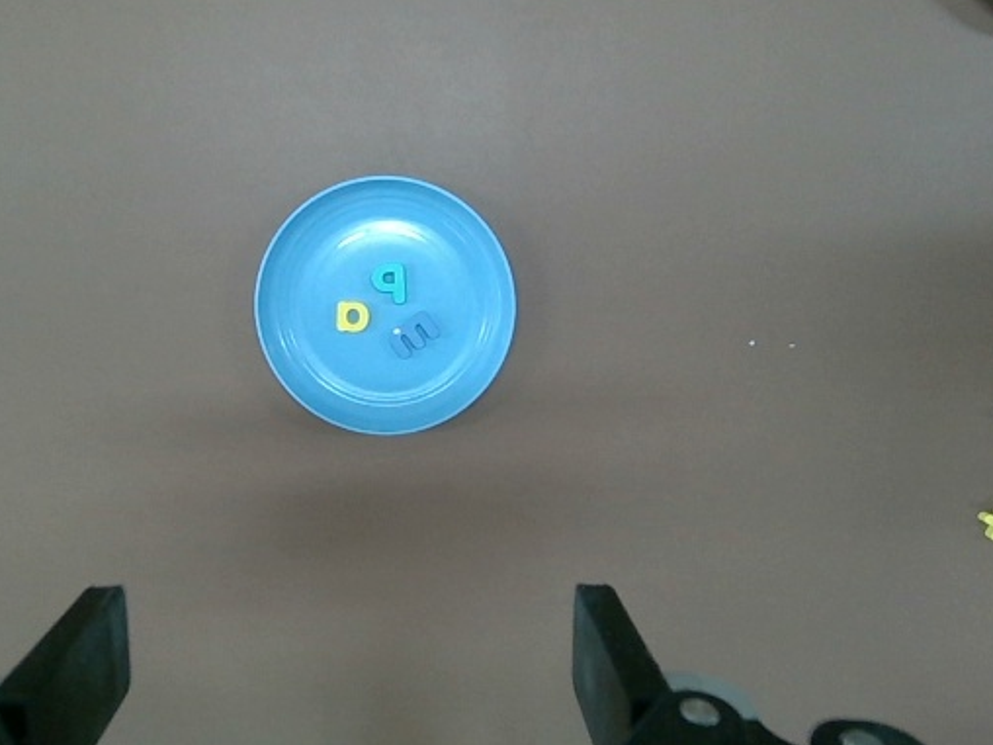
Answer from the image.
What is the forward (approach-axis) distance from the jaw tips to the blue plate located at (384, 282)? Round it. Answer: About 0.43 m
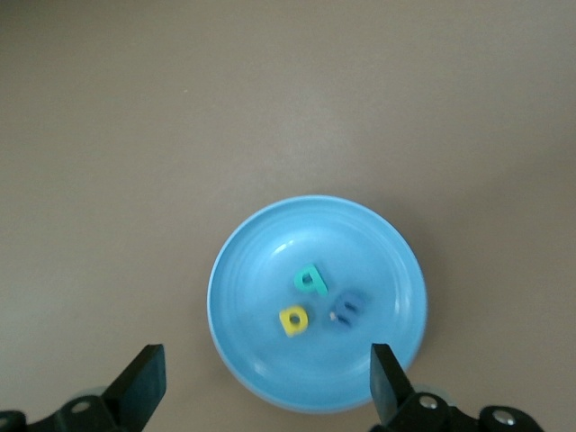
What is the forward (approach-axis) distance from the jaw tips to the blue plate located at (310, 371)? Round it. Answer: About 0.16 m
